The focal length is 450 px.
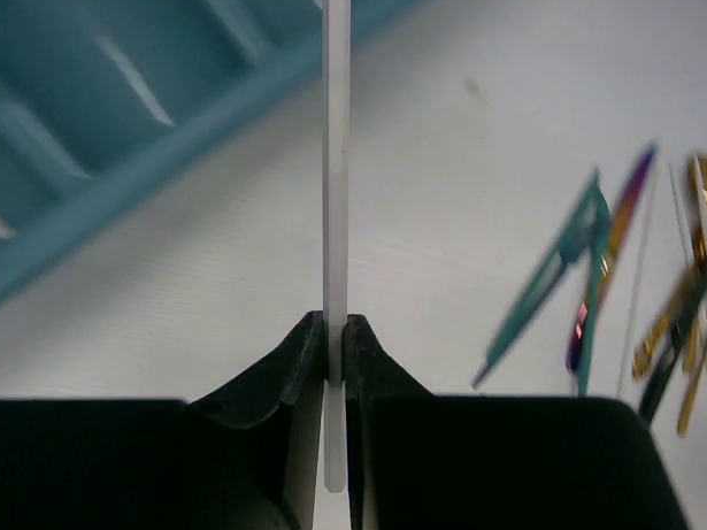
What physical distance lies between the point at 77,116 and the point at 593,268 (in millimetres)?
394

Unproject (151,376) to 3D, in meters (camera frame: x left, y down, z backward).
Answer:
(0.129, 0.071, -0.284)

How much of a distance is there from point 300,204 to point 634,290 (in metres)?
0.31

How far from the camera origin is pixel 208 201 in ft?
0.96

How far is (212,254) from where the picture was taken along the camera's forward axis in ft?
0.96

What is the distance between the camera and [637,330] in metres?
0.40

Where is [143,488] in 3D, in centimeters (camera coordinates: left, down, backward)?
(1.7, 1.8, -3.6)

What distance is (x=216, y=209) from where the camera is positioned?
0.962 feet

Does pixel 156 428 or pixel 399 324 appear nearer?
pixel 156 428

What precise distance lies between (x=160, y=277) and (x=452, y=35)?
0.898 feet

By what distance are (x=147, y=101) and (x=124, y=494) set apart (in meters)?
0.28

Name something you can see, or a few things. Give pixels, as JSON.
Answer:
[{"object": "slim white utensil", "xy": [336, 161]}]

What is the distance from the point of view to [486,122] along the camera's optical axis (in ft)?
1.15

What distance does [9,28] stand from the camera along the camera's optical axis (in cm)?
24.4

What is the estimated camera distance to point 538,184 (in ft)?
1.20

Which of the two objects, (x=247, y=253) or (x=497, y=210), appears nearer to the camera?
(x=247, y=253)

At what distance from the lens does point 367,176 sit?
1.058 feet

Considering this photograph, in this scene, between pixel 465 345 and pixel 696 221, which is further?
pixel 696 221
